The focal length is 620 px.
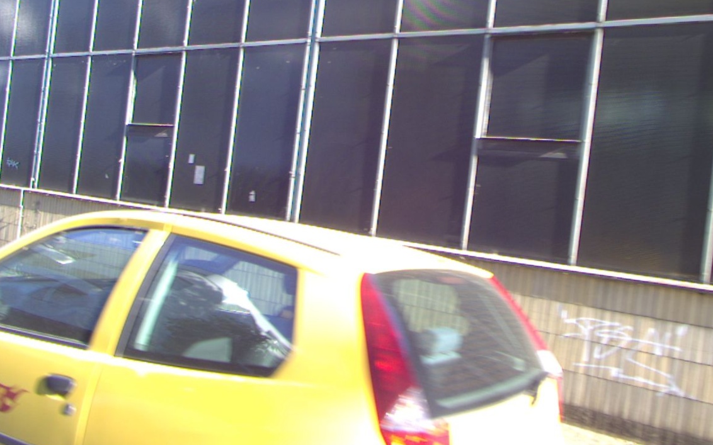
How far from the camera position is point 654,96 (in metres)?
4.72

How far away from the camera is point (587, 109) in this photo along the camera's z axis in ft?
16.4

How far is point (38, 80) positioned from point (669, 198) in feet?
29.6

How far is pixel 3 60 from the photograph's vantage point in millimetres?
10132

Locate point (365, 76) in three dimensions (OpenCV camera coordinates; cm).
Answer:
(10, -141, 623)

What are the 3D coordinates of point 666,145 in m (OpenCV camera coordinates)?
(2.37, -0.57, 4.64)

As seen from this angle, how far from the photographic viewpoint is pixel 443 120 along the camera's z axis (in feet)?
18.7

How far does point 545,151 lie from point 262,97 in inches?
131

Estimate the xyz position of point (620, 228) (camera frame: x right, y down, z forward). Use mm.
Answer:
(2060, 42, 4755)

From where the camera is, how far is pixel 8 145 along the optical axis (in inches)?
389

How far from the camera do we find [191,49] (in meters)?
7.72

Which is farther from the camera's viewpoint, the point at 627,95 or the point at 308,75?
the point at 308,75

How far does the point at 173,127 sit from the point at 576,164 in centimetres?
495

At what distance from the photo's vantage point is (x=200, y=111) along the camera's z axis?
7.61 metres

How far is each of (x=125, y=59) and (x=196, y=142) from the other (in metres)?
1.82

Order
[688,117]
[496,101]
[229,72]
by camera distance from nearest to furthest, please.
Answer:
[688,117], [496,101], [229,72]

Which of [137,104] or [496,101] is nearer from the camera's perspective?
[496,101]

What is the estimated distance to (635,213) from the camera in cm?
476

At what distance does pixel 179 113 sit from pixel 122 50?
57.9 inches

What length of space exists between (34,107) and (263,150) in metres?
4.82

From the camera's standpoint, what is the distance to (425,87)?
5.85 m

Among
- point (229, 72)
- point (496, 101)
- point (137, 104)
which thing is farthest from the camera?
point (137, 104)

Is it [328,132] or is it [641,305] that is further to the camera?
[328,132]
